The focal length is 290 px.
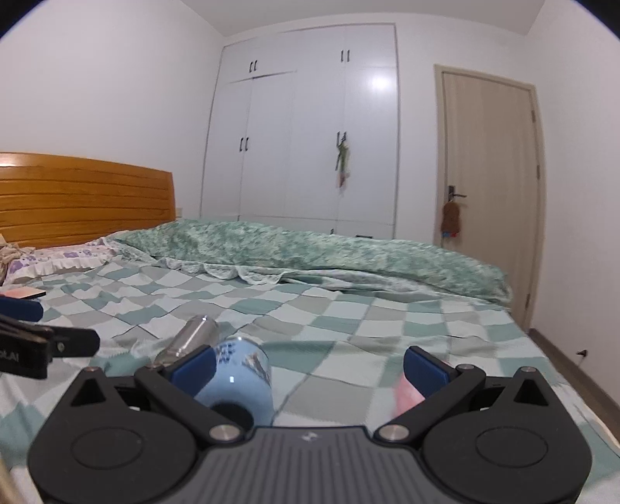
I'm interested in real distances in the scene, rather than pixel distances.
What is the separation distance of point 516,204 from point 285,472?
2.323 metres

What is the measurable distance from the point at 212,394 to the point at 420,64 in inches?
99.46

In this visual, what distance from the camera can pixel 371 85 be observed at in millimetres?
1851

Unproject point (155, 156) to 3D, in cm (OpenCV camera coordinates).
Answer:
(-118.5, -94.3, 182.3)

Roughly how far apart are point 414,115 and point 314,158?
85.1 cm

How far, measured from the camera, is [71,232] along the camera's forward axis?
116.8cm

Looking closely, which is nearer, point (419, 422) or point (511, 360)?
point (419, 422)

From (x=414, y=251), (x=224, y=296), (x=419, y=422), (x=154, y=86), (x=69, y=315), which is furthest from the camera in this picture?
(x=154, y=86)

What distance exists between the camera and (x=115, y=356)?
13.75 inches

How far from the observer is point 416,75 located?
5.673 ft

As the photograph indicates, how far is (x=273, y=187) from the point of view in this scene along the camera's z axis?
221.4cm

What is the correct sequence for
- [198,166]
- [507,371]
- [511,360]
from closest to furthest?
[507,371] → [511,360] → [198,166]

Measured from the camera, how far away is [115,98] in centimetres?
130.3

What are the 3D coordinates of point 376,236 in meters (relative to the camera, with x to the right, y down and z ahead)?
(0.477, -0.318, 2.045)

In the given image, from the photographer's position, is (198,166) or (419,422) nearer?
(419,422)

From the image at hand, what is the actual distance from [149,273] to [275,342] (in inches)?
26.73

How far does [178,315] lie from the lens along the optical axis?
58.6 centimetres

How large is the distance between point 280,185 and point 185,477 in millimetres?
2307

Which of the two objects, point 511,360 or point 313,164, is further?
point 313,164

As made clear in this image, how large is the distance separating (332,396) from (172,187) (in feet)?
7.107

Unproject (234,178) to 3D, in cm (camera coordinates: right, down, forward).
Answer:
(-66.1, -87.8, 230.8)

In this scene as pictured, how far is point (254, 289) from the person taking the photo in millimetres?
855

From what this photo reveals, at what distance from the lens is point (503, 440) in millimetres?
45
